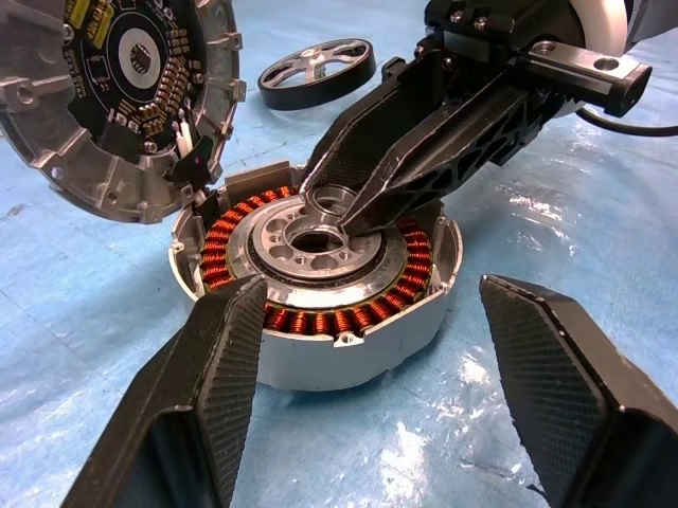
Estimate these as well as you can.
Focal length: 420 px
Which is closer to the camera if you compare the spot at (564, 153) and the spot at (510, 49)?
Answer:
spot at (510, 49)
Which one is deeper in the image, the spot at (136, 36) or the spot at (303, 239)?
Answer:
spot at (303, 239)
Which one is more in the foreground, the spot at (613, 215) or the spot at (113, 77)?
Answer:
spot at (113, 77)
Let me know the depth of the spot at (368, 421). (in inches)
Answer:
4.8
